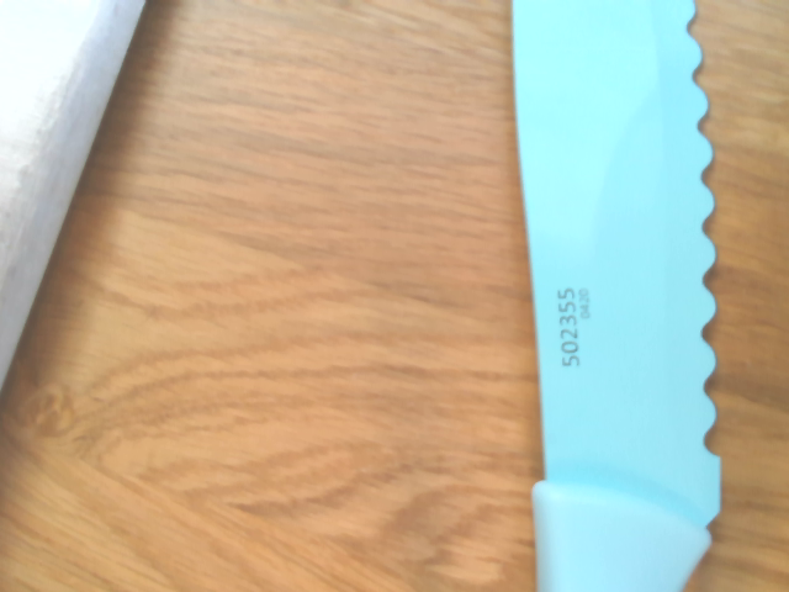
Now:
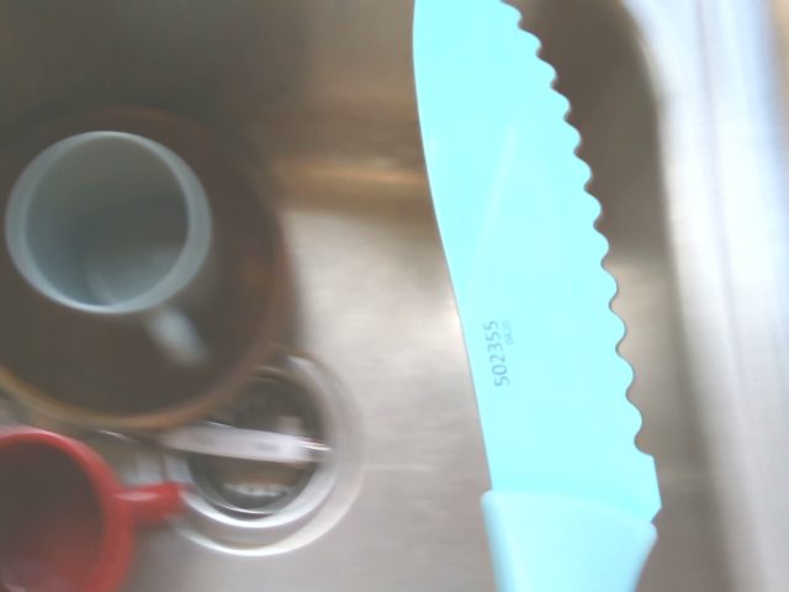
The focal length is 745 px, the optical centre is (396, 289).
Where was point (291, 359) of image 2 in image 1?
out of view
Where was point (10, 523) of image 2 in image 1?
out of view
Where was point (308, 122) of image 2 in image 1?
out of view
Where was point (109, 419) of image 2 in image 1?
out of view
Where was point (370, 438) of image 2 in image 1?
out of view
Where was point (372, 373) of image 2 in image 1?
out of view
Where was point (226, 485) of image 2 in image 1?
out of view
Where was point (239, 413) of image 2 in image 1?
out of view
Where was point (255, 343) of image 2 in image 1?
out of view
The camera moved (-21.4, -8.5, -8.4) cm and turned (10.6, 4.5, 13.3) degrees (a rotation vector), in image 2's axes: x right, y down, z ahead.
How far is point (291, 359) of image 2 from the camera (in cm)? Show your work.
In image 1: out of view, so can't triangulate
Depth by eye ≈ 42.4 cm
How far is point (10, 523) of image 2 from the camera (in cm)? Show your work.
In image 1: out of view, so can't triangulate
Depth by eye ≈ 37.3 cm
